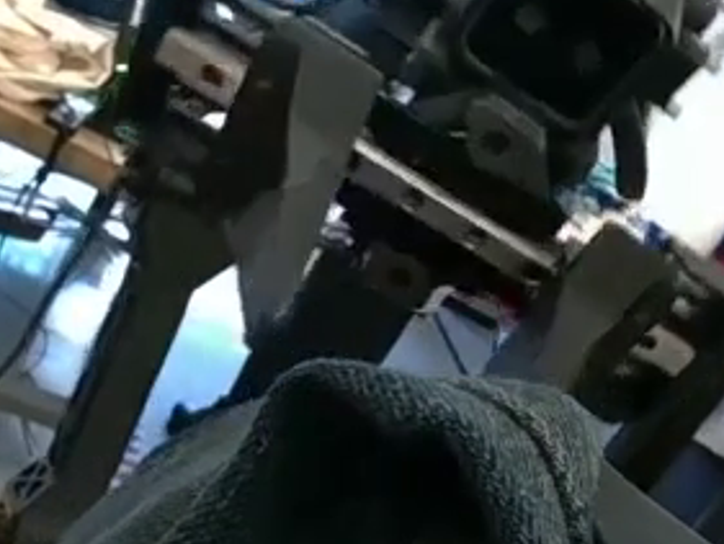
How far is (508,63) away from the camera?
229 millimetres

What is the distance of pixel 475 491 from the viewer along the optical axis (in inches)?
3.02

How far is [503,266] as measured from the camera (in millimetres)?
246

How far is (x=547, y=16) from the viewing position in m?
0.22

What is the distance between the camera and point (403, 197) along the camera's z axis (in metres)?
0.24

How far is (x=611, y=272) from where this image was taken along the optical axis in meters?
0.23

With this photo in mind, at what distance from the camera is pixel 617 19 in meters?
0.21

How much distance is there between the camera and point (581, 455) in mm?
85

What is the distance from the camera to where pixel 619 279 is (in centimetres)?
23.2

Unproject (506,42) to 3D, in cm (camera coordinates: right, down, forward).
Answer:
(3.9, -6.1, 22.6)
